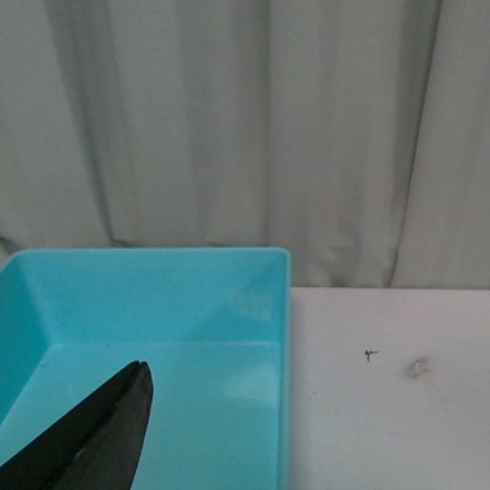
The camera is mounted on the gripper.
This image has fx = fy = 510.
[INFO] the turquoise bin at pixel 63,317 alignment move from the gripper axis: left by 232mm, down by 216mm
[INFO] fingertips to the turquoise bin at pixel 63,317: 441mm
